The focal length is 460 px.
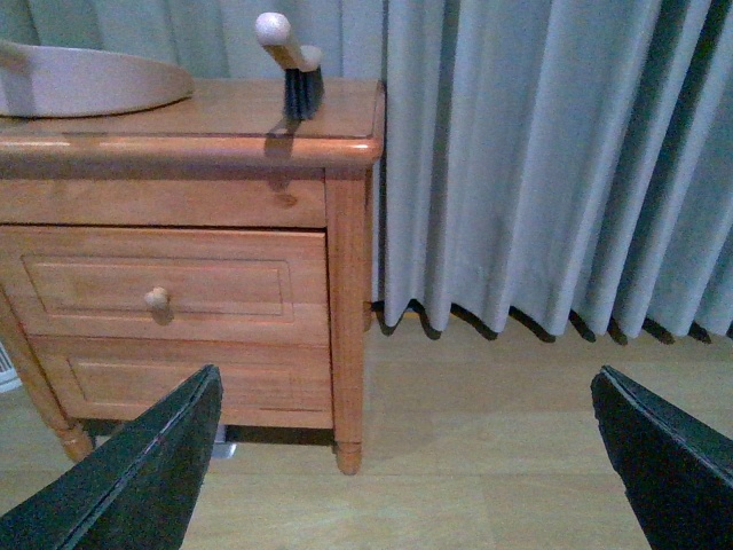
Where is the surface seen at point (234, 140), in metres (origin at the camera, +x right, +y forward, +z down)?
(-0.121, 0.417, -0.128)

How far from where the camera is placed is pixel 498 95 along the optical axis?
73.9 centimetres

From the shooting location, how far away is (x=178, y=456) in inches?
3.22

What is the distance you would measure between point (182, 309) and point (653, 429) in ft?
1.694

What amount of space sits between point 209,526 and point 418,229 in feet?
1.915

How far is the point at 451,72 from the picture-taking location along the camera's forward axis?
2.280 ft

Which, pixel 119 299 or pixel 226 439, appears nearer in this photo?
pixel 119 299

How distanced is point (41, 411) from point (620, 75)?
95.1 centimetres

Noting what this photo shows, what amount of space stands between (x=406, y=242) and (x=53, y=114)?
56.7 centimetres

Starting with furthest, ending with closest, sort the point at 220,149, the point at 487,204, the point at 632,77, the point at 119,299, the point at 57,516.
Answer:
1. the point at 487,204
2. the point at 632,77
3. the point at 119,299
4. the point at 220,149
5. the point at 57,516

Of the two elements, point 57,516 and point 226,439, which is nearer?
point 57,516

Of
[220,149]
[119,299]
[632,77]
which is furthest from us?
[632,77]

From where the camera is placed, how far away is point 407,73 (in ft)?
2.317

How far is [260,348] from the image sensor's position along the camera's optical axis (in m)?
0.551

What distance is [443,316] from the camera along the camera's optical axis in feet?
3.008

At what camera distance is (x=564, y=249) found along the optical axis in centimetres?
82.9

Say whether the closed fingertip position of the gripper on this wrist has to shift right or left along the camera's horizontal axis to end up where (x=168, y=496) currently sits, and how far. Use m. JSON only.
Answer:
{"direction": "left", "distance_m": 0.043}

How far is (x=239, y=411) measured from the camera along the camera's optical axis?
1.979ft

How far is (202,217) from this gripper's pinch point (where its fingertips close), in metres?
0.417

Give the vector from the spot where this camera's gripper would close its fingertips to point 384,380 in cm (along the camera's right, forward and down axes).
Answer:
(2.6, 77.3, 17.0)

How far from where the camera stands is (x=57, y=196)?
1.500 feet

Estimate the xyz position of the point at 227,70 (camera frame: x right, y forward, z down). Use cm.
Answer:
(-22.9, 74.6, -34.6)

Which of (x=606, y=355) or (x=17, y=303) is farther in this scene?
(x=606, y=355)

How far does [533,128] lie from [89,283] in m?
0.662

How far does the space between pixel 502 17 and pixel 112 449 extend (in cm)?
77.6

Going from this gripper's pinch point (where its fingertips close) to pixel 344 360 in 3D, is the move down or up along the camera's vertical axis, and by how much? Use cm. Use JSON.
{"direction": "down", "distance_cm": 7.4}

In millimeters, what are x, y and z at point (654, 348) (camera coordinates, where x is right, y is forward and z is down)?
(596, 937, 142)
